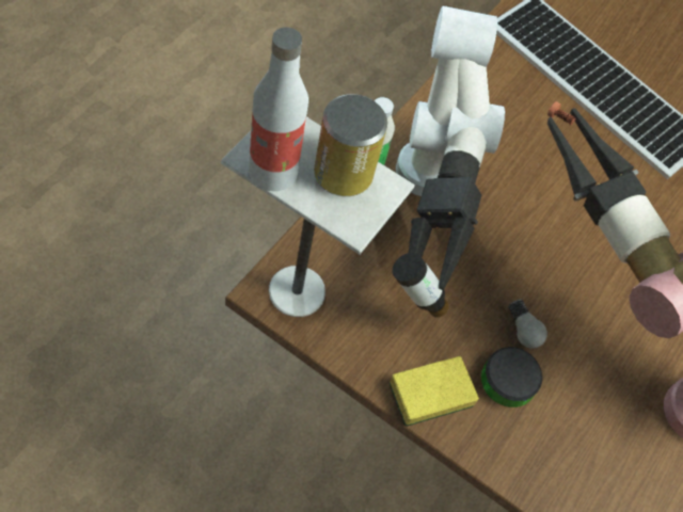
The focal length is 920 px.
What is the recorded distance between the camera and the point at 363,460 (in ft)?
6.674

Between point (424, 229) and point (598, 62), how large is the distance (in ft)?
1.957

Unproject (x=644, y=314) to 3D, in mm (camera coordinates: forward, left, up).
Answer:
(1170, -384, -74)

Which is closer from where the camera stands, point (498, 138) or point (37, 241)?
point (498, 138)

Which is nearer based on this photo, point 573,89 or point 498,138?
point 498,138

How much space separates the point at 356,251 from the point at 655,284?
0.374m

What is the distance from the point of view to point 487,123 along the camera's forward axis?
4.543ft

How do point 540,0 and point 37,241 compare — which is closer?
point 540,0

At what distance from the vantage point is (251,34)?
102.78 inches

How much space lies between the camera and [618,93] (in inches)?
65.60

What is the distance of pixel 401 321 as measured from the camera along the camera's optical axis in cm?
140.0

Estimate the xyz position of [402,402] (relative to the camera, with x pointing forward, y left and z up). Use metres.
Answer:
(1.303, -0.087, -0.207)

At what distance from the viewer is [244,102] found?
2487mm

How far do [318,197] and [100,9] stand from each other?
1.729 m

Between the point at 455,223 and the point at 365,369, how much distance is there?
0.825 ft

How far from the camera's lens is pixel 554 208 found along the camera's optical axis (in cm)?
154.2

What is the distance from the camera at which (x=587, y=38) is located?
172.9 cm
